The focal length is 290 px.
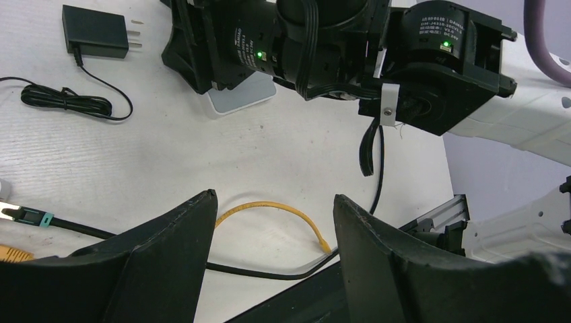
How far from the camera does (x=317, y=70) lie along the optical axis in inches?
7.95

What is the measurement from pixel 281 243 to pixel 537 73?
0.317m

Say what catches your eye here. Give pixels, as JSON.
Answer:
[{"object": "box", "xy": [239, 94]}]

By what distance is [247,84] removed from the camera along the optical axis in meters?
0.389

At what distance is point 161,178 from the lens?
0.309 meters

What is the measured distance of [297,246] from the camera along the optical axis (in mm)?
414

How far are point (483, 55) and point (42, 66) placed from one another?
352 millimetres

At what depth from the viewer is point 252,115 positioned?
1.285ft

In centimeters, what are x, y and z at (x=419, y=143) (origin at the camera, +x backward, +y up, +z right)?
(-67.2, 5.0, 31.3)

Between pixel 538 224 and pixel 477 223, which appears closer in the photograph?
pixel 538 224

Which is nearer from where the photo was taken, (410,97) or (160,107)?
(410,97)

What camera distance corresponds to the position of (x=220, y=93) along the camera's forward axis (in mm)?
363

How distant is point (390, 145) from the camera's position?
593 millimetres

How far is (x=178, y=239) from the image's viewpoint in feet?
0.324

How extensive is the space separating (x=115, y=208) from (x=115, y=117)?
0.294 feet

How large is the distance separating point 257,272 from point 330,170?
0.199m

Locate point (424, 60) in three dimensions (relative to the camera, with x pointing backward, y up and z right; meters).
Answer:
(-0.181, 0.065, 0.088)

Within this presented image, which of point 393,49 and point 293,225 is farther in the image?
point 293,225
